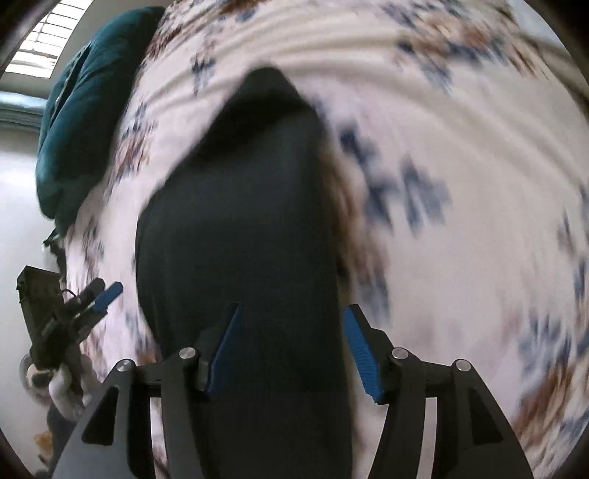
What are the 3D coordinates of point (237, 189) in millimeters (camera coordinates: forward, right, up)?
(162, -45, 46)

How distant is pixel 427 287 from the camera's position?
5.41 inches

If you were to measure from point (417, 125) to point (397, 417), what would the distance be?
0.19 m

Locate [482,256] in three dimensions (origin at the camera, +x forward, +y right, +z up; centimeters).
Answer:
(12.2, 13.2, -0.4)

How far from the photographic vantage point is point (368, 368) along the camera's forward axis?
0.244 ft

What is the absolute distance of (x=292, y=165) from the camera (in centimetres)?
15.5

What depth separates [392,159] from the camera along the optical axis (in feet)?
0.50

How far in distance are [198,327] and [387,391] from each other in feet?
0.47

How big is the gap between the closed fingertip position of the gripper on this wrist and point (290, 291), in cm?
1.8

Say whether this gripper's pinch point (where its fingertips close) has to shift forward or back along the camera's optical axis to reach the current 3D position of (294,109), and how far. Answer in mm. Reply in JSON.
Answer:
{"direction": "forward", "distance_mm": 39}

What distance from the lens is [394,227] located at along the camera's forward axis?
150mm

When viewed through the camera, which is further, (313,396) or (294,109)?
(294,109)

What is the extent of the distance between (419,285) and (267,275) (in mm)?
105

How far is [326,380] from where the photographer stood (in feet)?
0.42

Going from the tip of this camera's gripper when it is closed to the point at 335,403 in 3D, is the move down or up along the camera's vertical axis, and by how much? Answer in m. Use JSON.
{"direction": "down", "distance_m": 0.064}

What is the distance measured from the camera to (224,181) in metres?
0.17

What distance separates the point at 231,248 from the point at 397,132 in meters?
0.15

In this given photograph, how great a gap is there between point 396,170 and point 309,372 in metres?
0.15

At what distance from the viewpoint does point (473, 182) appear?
0.414 ft

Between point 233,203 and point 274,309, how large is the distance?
81 millimetres

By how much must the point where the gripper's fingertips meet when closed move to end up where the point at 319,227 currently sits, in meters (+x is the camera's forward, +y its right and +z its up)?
(0.022, 0.014, 0.052)

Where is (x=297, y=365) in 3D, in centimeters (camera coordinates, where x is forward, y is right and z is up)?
(13.3, 0.0, -7.4)

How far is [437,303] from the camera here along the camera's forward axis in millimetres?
134

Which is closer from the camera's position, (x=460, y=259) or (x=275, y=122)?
(x=460, y=259)
